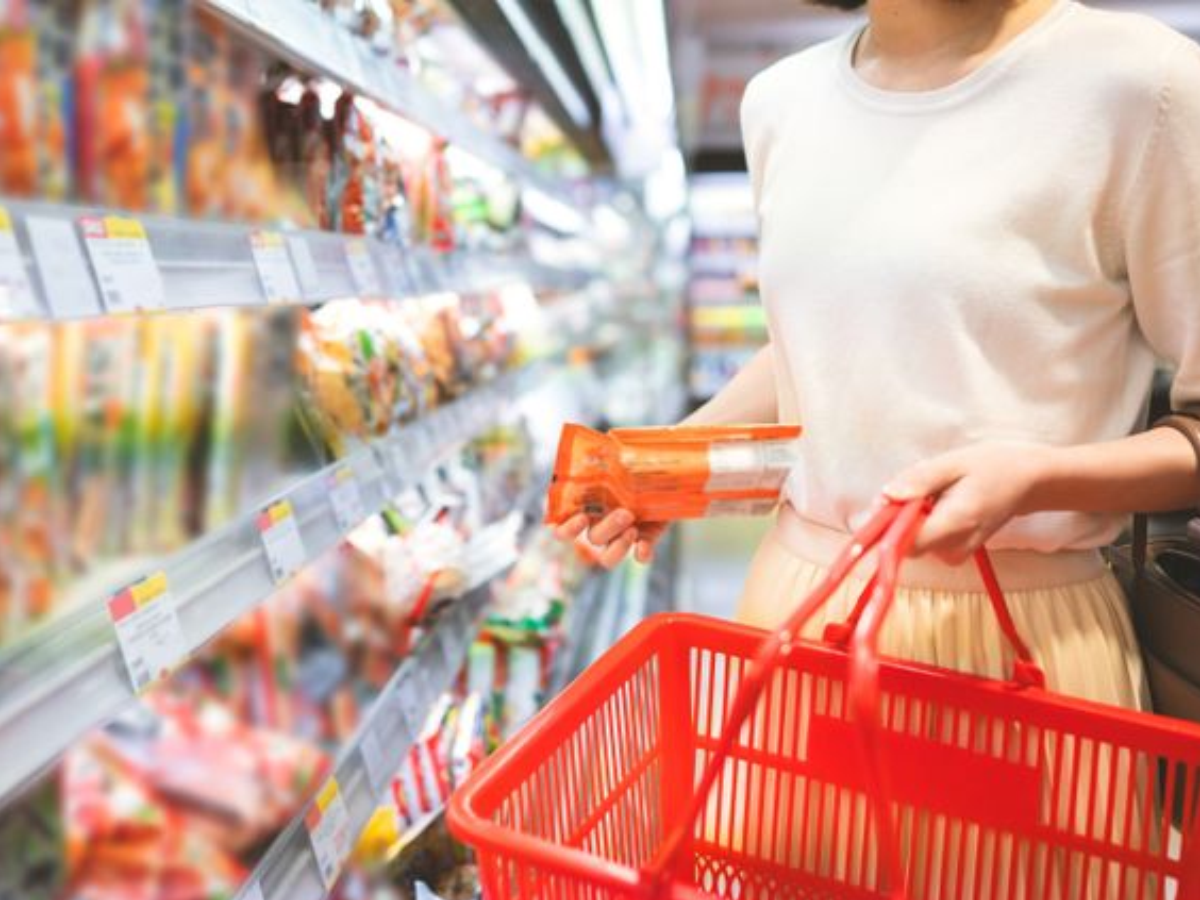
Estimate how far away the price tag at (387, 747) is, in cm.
146.3
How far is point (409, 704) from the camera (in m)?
1.575
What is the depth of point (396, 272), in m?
1.688
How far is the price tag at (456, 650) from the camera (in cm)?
179.5
